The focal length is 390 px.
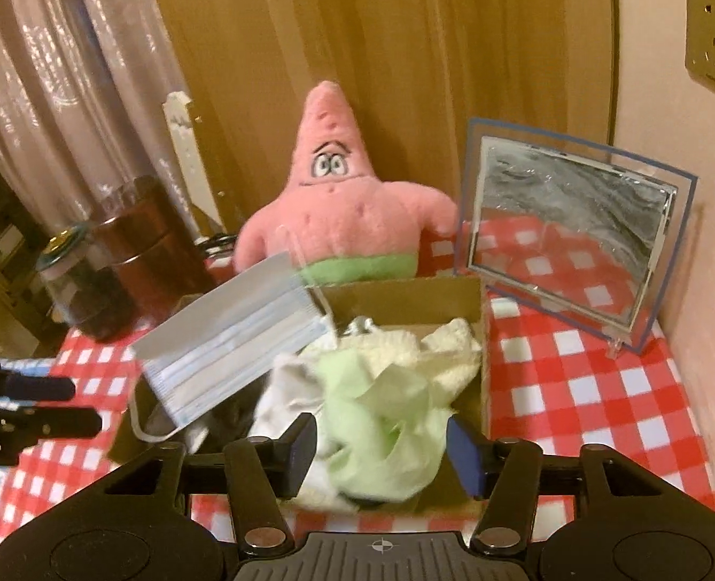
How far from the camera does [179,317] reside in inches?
13.01

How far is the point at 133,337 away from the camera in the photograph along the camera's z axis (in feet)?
1.69

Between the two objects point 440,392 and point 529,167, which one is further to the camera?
point 529,167

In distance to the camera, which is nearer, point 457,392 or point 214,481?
point 214,481

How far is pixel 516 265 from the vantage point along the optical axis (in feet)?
1.23

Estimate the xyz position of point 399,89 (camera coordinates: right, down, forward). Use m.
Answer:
(0.043, -0.224, 0.404)

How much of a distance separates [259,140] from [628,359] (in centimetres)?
47.5

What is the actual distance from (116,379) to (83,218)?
5.141ft

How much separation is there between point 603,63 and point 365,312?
394 millimetres

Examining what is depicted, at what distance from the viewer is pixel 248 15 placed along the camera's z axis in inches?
13.74

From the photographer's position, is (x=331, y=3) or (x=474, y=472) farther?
(x=331, y=3)

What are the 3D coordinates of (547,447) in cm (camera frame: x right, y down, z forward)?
(15.3, 12.5, 27.9)

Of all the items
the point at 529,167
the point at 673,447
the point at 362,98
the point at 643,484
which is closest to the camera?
the point at 643,484

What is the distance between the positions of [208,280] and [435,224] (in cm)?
29.5

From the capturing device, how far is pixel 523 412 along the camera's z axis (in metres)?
0.31

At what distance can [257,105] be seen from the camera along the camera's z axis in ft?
1.40

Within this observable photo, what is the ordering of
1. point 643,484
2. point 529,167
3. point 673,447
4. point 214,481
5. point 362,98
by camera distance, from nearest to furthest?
point 643,484, point 214,481, point 673,447, point 529,167, point 362,98

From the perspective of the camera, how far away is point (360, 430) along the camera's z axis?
22.8cm

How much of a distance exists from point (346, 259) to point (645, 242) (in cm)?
26.9

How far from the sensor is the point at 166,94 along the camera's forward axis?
1.21m

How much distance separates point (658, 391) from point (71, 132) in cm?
194.6

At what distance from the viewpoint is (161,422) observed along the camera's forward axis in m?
0.32

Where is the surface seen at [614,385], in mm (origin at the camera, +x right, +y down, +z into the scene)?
(230, 81, 297)
